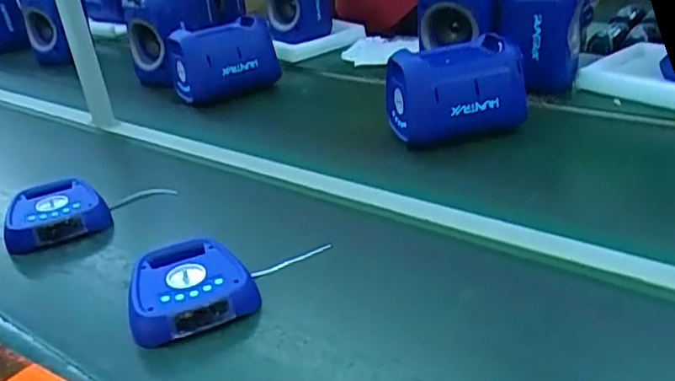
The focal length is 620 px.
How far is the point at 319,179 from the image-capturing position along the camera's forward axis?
39.99 inches

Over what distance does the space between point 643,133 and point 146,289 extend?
2.776 feet

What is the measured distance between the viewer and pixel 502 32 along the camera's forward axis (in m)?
1.115

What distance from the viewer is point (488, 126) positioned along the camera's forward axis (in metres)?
1.071

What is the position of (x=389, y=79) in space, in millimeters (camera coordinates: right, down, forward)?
(92, -197, 1095)

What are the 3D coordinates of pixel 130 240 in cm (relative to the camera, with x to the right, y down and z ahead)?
(-36.0, 8.7, 107.0)

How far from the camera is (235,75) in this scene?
1.351 meters

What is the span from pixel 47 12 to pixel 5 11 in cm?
35.9

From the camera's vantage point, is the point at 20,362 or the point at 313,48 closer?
the point at 20,362

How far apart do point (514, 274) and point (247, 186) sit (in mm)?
480

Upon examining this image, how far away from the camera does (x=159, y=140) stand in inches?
46.38

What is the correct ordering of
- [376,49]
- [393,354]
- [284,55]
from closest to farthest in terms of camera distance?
[393,354]
[284,55]
[376,49]

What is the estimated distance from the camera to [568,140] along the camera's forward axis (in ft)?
3.603

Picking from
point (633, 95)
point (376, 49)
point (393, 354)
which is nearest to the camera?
point (393, 354)

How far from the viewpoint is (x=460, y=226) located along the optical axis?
83.3cm

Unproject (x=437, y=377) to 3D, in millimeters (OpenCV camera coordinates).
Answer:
(108, 201, 665)

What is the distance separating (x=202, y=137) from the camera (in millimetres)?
1228

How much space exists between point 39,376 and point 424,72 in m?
0.707

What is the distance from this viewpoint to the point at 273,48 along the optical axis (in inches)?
51.07

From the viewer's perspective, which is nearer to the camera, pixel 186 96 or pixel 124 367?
pixel 124 367

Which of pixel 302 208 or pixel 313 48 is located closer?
pixel 302 208

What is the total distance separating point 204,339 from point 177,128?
2.060 ft

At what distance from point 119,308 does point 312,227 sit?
1.097 feet
